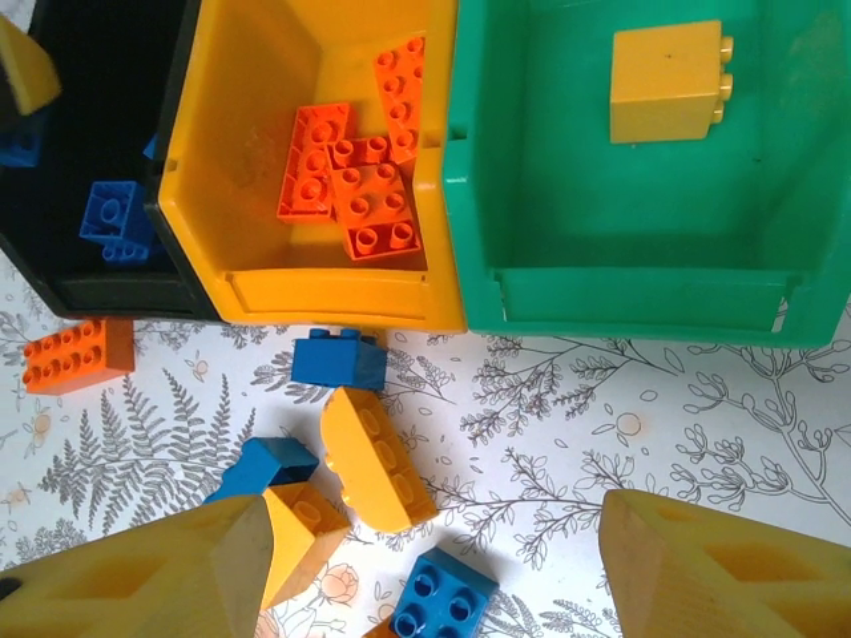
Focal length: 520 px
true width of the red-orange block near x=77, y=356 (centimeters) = 4
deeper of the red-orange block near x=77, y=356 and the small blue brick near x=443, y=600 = red-orange block
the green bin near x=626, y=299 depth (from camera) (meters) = 0.18
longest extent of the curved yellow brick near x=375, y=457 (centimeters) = 6
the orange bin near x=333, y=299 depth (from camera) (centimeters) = 22
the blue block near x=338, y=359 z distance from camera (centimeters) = 22
